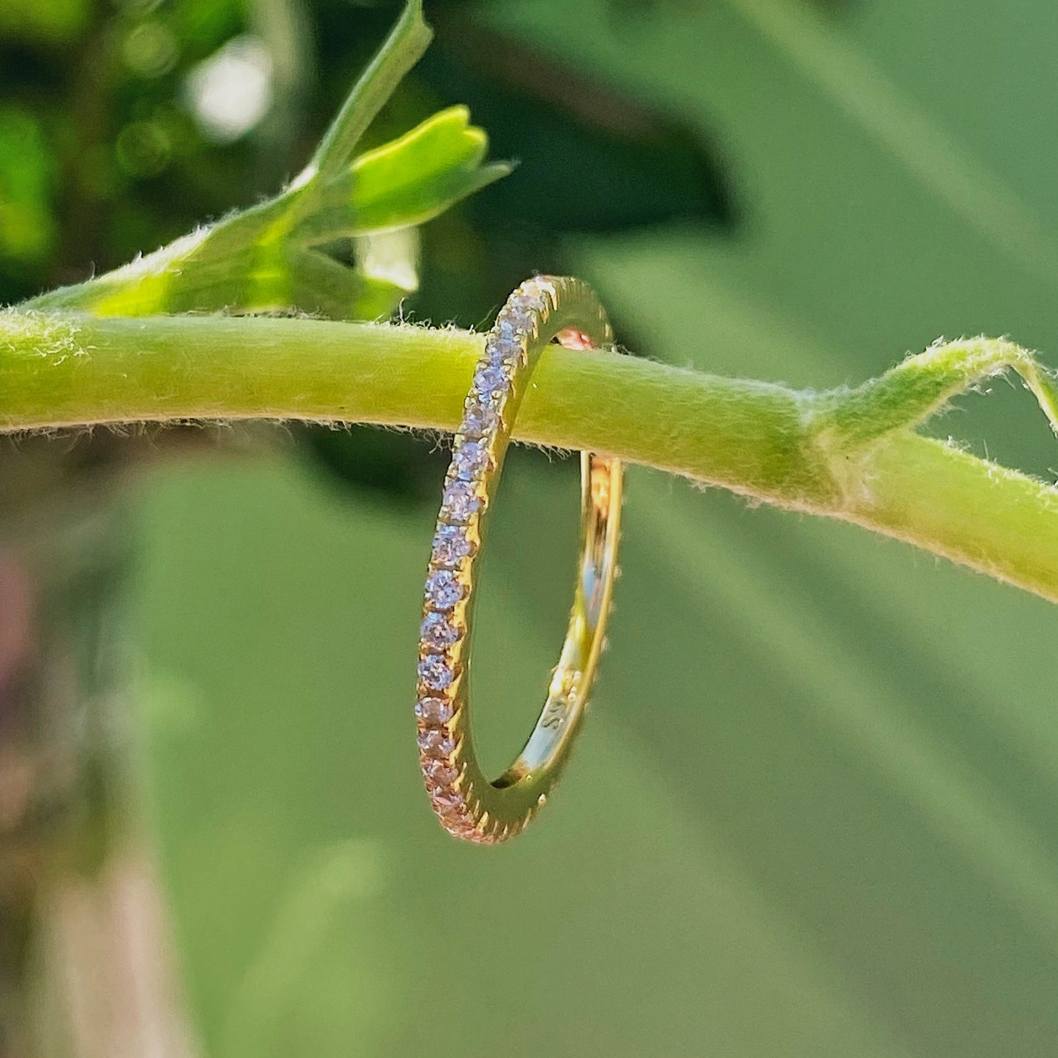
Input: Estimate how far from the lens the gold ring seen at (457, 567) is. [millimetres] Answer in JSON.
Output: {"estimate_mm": 57}
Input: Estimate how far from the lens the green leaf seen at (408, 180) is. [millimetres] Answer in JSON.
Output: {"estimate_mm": 68}
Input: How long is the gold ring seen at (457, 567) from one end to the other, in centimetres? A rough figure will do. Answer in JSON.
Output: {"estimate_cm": 2}
